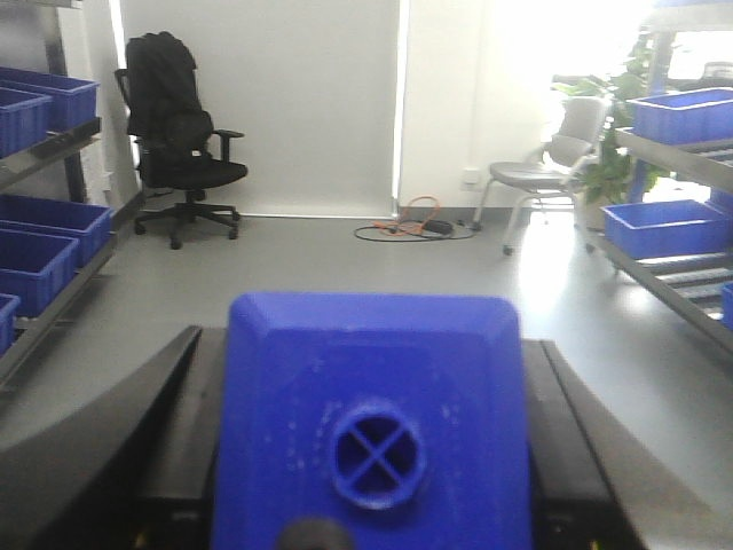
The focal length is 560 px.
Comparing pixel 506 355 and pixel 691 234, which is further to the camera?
pixel 691 234

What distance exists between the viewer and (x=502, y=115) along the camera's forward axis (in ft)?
10.420

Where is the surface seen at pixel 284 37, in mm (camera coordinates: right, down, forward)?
(-358, -1131, 3039)

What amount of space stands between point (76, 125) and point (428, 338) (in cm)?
232.2

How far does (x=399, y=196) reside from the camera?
330.9 cm

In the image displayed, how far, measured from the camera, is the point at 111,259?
272.2 centimetres

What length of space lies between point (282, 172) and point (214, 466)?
325.6 centimetres

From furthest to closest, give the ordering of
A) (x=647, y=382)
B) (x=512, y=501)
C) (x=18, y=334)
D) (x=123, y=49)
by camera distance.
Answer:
(x=123, y=49) → (x=647, y=382) → (x=18, y=334) → (x=512, y=501)

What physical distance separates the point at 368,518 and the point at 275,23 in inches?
126.54

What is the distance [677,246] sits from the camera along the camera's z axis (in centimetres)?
237.4

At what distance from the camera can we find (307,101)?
3155 millimetres

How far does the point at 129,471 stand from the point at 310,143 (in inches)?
126.99

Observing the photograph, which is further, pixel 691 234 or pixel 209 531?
pixel 691 234

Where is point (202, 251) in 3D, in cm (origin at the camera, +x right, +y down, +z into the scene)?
(-74.6, 0.2, 284.5)

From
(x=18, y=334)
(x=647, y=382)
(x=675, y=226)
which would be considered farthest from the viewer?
(x=675, y=226)

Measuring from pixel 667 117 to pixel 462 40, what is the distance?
1212 millimetres

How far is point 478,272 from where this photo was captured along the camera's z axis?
272.1 centimetres

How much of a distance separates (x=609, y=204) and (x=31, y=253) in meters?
2.762

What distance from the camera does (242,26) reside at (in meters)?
3.014

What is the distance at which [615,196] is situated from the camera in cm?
308.1

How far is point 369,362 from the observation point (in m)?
0.077

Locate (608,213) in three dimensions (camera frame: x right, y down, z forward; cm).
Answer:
(113.2, -16.5, 254.6)

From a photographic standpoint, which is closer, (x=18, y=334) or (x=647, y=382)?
(x=18, y=334)
